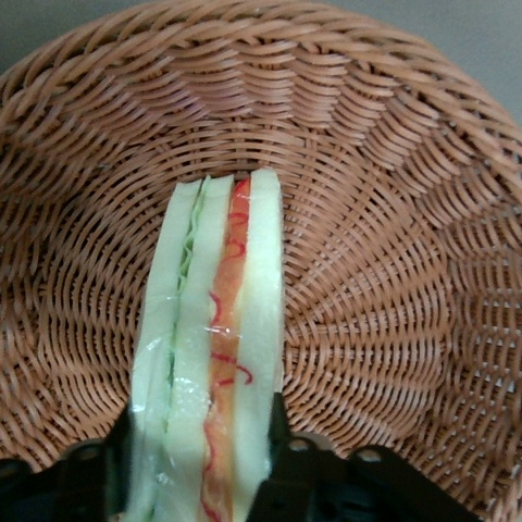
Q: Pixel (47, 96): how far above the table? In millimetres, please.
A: 51
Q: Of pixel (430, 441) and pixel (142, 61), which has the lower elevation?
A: pixel (430, 441)
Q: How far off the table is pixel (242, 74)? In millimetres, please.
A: 36
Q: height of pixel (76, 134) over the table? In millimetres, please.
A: 31
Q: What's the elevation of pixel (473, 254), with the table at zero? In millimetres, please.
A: 27
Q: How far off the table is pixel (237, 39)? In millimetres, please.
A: 53
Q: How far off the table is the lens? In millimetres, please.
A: 215
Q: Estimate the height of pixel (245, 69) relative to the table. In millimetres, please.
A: 40
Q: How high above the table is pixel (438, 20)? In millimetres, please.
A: 0
